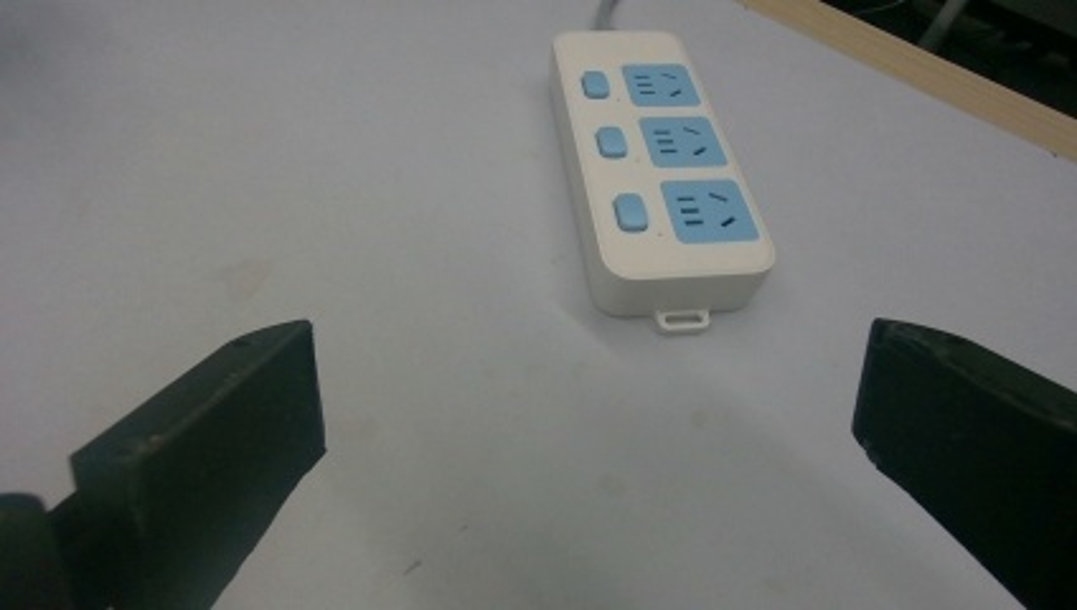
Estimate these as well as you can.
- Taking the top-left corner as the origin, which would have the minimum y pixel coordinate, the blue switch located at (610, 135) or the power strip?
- the blue switch
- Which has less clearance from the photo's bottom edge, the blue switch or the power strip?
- the power strip
